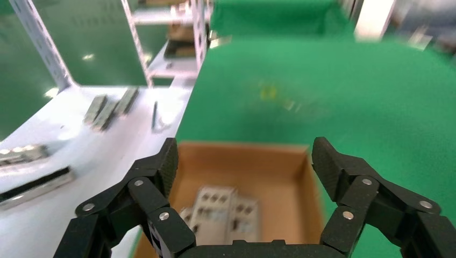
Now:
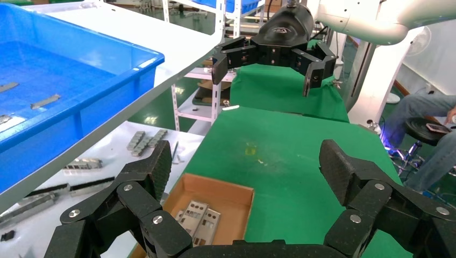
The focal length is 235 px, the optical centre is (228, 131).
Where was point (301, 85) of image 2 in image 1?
[296, 9]
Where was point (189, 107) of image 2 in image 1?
[161, 64]
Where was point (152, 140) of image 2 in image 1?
[120, 105]
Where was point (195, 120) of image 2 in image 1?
[173, 78]
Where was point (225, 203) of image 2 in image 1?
[257, 180]
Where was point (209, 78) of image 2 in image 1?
[180, 19]
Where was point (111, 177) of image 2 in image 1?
[64, 169]
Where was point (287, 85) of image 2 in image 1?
[281, 12]
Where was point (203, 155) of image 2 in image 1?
[200, 110]
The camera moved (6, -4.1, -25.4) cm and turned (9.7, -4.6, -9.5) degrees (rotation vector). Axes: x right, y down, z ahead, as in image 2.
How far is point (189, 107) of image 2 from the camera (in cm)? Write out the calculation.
Match in image 1: (161, 64)
Lens distortion: small
With the camera's turn undone = (161, 64) rotated by (-9.7, 4.6, 9.5) degrees = (191, 98)
Shift in y = 98 − 107 = -9 px, too small to triangulate
Estimated depth ≈ 184.4 cm
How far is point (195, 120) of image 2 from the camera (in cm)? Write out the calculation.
Match in image 1: (173, 78)
Lens distortion: small
With the camera's turn undone = (173, 78) rotated by (-9.7, 4.6, 9.5) degrees = (200, 113)
Shift in y = 113 − 120 = -7 px, too small to triangulate
Estimated depth ≈ 222.5 cm
